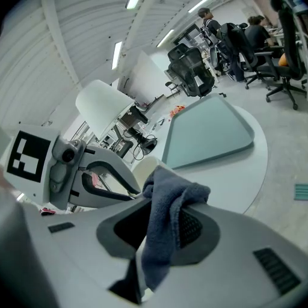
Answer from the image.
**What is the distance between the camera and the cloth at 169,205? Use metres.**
about 0.077 m

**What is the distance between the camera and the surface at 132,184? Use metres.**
about 0.133 m

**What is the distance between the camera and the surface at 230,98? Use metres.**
about 1.136 m

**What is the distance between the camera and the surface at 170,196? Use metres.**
about 0.080 m

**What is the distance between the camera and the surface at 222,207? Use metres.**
about 0.107 m

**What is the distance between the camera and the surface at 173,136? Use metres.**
about 0.350 m

